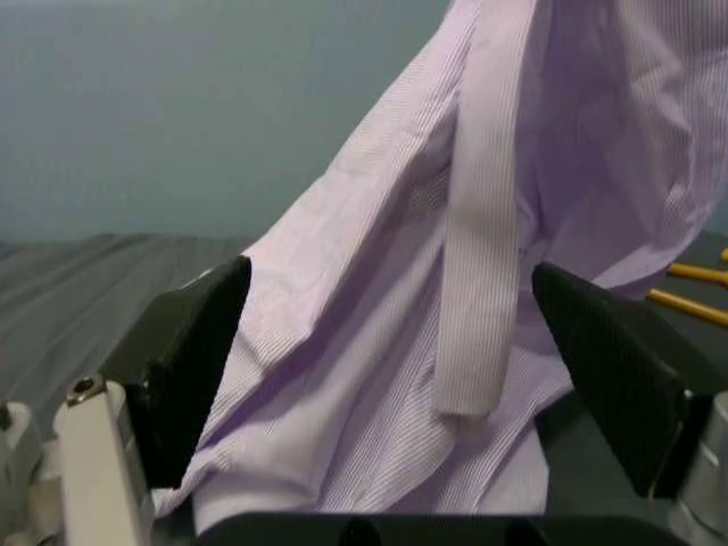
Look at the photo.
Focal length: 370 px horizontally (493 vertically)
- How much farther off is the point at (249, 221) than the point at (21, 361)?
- 0.364 m behind.
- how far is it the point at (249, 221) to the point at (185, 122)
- Straight line: 0.180 m.
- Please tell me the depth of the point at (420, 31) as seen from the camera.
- The point at (420, 31) sits about 0.628 m away.
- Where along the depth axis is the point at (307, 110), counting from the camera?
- Around 0.681 m.
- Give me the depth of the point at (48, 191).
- Around 0.751 m.
